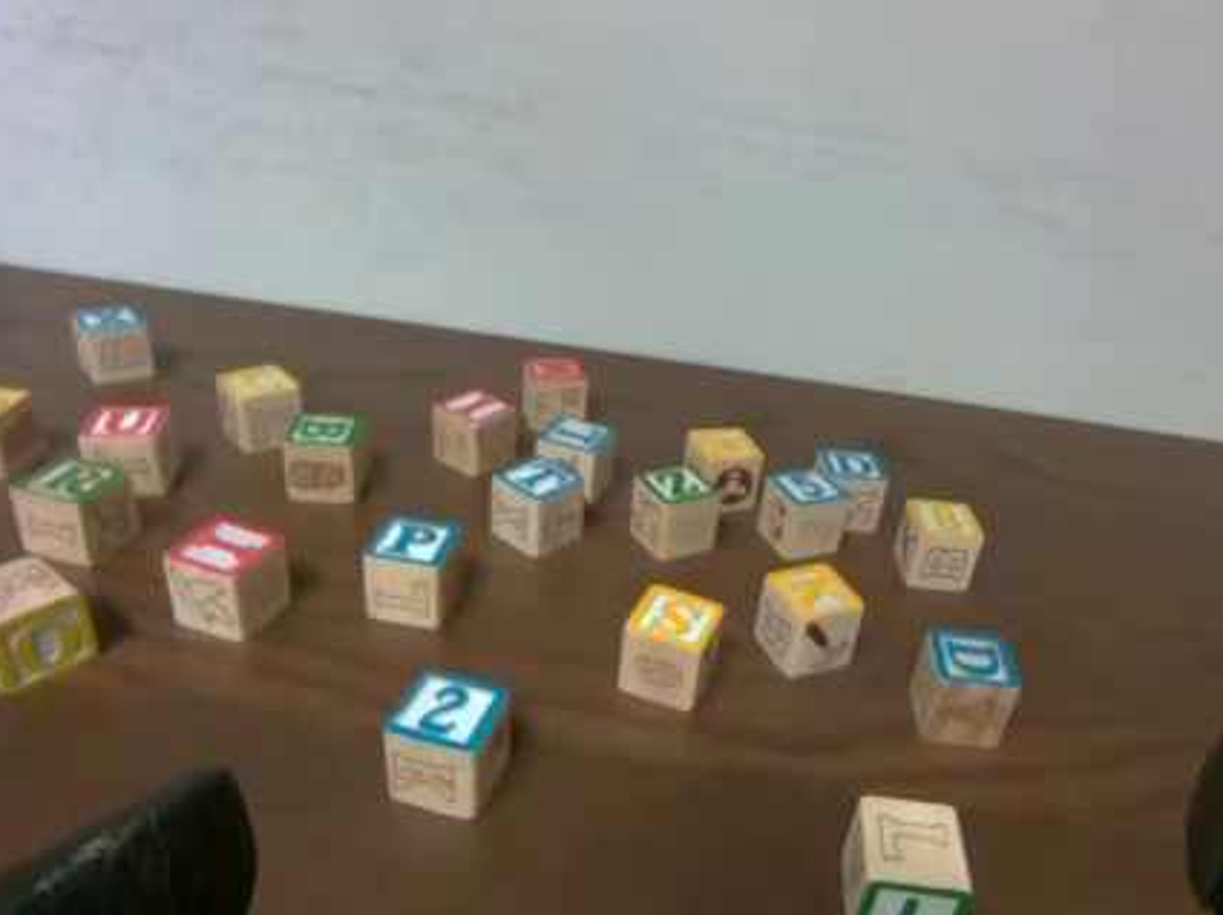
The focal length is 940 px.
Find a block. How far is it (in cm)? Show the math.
Pixel: (450, 720)
Opposite edges: (430, 808), (463, 677)
Size in the image = √((463 − 430)² + (808 − 677)²) = 135 px
True size ≈ 4.1 cm
Depth = focal length × true size ÷ size in the image = 940 × 4.1 ÷ 135 = 28.5 cm
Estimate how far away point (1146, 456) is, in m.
0.594
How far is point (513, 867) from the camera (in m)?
0.280
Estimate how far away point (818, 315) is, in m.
0.597
